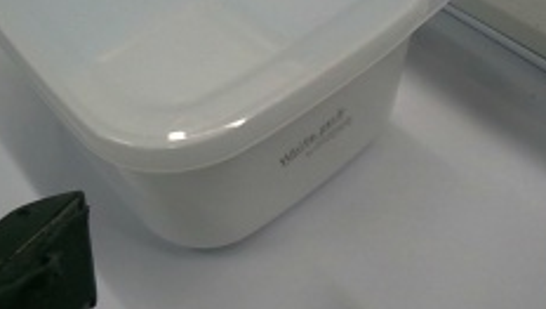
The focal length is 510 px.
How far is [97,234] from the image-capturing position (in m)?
0.180

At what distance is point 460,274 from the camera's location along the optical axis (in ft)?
0.532

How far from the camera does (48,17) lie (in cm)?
14.7

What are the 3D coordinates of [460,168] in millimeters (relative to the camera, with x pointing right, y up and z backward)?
(69, -5, -186)

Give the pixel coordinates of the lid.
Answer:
(137, 3)

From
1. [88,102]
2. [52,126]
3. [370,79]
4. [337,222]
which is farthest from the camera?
[52,126]

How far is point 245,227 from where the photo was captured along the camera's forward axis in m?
0.165

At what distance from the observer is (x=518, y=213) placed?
173 millimetres

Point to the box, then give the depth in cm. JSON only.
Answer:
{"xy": [198, 76], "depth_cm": 15.5}

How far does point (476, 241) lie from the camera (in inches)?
6.64

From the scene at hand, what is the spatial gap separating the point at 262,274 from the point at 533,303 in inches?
3.37

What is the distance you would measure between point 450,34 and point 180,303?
0.162 m

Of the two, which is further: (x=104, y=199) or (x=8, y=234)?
(x=104, y=199)

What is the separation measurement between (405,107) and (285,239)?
0.075 m

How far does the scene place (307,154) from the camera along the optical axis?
15.4 centimetres

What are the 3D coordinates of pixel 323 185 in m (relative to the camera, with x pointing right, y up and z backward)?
(0.019, -0.011, -0.186)

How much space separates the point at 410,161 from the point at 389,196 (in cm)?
1.8

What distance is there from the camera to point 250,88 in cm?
12.6
